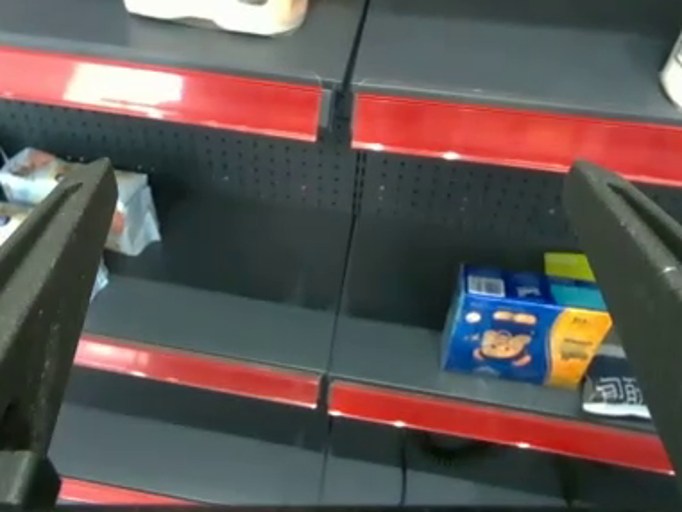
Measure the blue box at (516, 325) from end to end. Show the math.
Physical span ≈ 16.2 cm
Endpoints: (449, 317), (605, 337)
Span in the image = sqrt((605 - 449)^2 + (337 - 317)^2) = 157 px
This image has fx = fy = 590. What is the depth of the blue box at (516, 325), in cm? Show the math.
Distance from the camera = focal length * physical span / span in the image = 590 * 16.2 / 157 = 60.9 cm
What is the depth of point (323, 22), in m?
0.48
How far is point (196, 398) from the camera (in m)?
1.01
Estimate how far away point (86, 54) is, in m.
0.43
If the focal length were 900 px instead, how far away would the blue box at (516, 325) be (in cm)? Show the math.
Distance from the camera = focal length * physical span / span in the image = 900 * 16.2 / 157 = 92.9 cm
